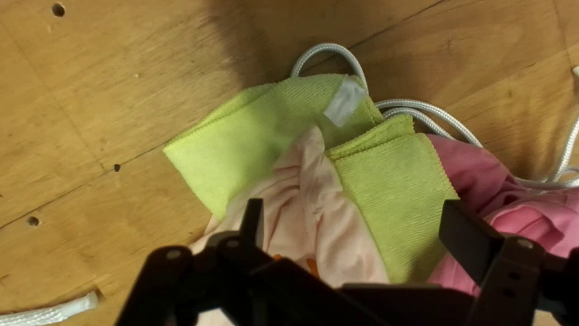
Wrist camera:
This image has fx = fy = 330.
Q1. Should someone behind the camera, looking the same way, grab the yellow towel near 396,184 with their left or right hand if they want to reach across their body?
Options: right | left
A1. left

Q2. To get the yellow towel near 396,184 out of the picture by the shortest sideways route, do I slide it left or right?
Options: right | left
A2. right

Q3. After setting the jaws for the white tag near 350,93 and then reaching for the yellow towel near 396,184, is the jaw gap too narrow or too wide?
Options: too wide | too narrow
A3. too narrow

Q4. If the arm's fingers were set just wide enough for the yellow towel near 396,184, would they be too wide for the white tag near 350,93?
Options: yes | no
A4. yes

